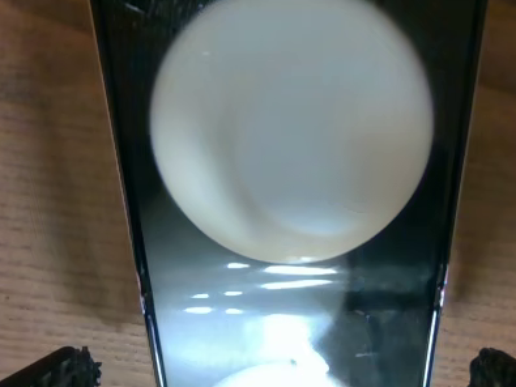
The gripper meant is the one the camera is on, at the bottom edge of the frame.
<question>Figure out the distance from the fingertips to the phone. (in m) Digits only.</question>
<answer>0.015</answer>
